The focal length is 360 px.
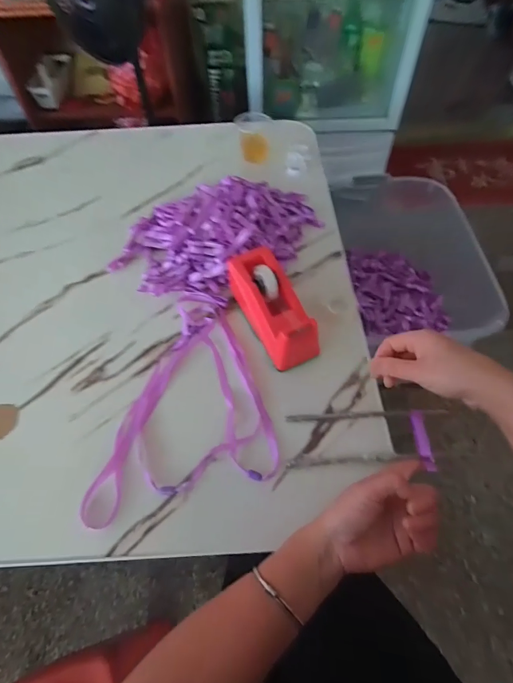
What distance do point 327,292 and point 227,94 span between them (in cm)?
154.8

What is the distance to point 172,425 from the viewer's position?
0.406 meters

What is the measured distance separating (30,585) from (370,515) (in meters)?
1.060

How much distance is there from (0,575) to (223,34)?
2.033 metres

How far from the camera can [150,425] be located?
407 mm

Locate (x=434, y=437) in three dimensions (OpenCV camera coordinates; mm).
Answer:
(566, 306, 1128)

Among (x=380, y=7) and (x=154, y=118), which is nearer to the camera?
(x=154, y=118)

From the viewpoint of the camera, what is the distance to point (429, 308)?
849 millimetres

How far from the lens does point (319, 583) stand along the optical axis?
0.977 feet

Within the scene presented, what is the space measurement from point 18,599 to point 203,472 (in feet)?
3.117

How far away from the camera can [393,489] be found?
316 millimetres

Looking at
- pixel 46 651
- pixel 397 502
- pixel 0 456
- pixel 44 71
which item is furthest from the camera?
pixel 44 71

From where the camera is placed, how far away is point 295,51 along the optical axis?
4.990 ft

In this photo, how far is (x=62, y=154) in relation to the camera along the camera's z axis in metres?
0.760

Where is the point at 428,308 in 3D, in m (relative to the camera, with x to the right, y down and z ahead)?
(0.410, -0.078, 0.847)

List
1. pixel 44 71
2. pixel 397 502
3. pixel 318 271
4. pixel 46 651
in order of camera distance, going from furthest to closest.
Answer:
pixel 44 71 → pixel 46 651 → pixel 318 271 → pixel 397 502

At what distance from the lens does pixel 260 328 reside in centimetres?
44.3

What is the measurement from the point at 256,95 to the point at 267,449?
148.8 centimetres

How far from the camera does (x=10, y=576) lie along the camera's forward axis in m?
0.952

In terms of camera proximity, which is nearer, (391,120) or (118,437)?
(118,437)

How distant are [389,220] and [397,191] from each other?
7.5 cm

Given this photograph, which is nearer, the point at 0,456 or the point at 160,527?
the point at 160,527

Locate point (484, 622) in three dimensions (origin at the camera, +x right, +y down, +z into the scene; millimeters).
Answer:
(563, 694, 879)
